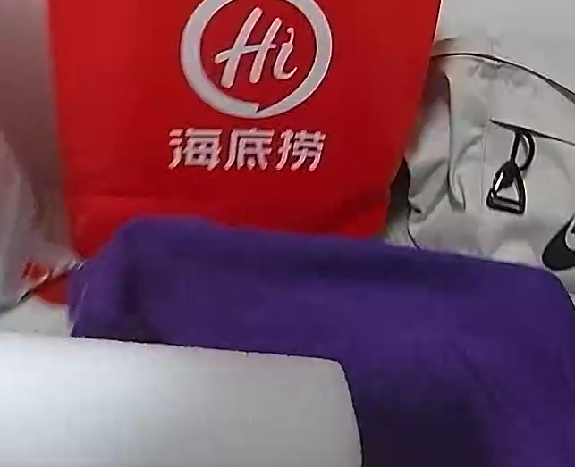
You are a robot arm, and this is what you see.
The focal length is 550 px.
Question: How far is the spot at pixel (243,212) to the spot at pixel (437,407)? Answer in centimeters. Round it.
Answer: roughly 18 centimeters

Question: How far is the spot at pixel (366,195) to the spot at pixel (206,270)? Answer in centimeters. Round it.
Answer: roughly 12 centimeters

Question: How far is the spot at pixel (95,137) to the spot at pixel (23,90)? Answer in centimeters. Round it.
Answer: roughly 11 centimeters

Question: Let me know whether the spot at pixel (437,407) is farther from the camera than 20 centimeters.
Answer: yes

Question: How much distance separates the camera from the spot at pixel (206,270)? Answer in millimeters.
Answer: roughly 351 millimeters

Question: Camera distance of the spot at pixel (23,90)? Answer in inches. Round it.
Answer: roughly 14 inches

